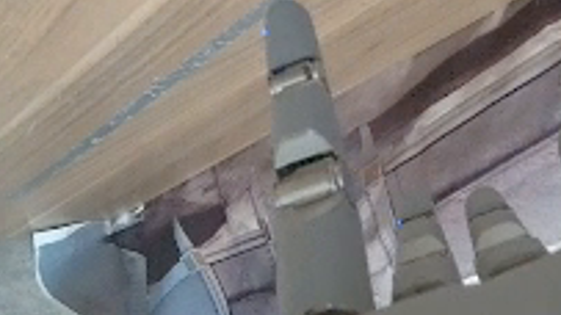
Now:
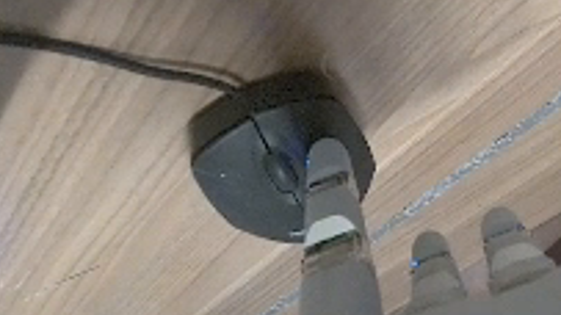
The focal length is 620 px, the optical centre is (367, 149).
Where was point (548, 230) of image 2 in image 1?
[437, 53]
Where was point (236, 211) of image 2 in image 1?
out of view
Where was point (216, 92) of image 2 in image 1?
out of view
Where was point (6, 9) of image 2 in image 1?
out of view
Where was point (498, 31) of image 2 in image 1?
out of view
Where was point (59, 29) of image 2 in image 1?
out of view
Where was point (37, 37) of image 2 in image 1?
out of view
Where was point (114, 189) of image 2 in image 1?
out of view
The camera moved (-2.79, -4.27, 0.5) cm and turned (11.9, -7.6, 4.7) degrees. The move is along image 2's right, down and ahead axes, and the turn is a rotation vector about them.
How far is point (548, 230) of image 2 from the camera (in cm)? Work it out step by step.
Same point in image 1: (437, 53)
Lens distortion: small, but non-square pixels can throw off triangulation
Depth ≈ 59.0 cm
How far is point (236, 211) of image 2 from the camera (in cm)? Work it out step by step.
Same point in image 1: out of view, so can't triangulate
Depth ≈ 21.9 cm
